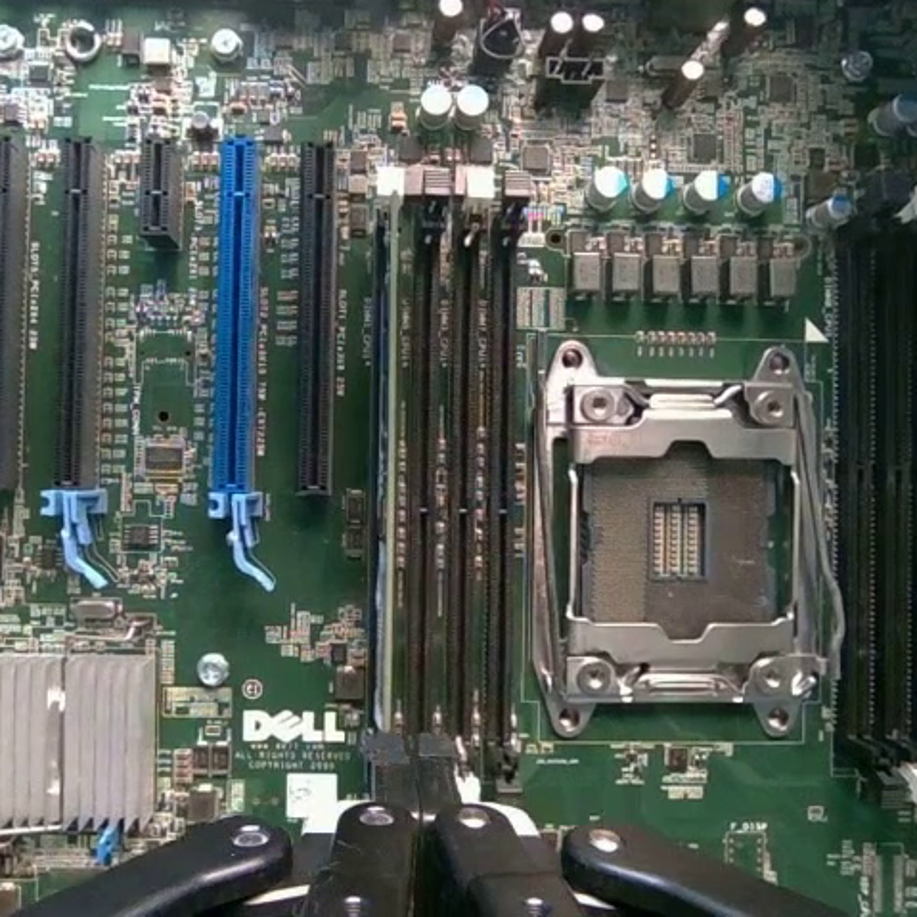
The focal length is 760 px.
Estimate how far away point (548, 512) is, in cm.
19.6
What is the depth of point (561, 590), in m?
0.197
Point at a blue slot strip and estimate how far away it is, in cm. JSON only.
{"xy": [238, 326], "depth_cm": 19.1}
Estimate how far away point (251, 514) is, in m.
0.193
